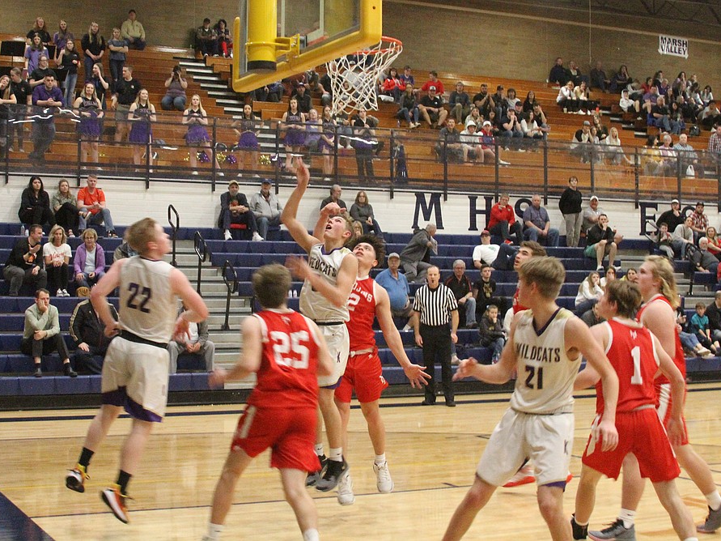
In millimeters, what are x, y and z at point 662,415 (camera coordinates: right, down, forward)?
(1882, 906, 5935)

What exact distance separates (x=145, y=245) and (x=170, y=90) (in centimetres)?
1415

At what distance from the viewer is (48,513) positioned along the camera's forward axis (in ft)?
19.9

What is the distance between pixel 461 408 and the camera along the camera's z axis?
40.6ft

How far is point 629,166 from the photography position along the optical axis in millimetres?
20234

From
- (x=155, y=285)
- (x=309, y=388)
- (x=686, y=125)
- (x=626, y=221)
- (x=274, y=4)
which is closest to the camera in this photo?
(x=309, y=388)

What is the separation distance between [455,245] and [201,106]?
6222mm

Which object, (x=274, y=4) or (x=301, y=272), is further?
(x=274, y=4)

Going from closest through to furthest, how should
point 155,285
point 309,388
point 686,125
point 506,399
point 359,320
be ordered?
point 309,388 < point 155,285 < point 359,320 < point 506,399 < point 686,125

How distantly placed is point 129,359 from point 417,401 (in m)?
7.61

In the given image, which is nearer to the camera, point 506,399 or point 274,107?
point 506,399

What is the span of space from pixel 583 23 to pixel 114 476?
26764 millimetres

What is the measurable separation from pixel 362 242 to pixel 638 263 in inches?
539

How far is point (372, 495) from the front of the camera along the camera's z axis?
22.6 feet

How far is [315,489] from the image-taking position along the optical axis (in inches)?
269

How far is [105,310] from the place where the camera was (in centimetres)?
607

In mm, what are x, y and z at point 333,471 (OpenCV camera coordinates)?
(-182, 1368, 6448)

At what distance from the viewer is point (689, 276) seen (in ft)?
62.2

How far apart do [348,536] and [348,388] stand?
4.59 feet

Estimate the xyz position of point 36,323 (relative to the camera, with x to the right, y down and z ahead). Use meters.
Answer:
(-4.05, 0.66, 11.82)

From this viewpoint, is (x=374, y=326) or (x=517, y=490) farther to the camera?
(x=374, y=326)

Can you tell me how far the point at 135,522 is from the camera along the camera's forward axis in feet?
19.5

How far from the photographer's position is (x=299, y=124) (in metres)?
17.1
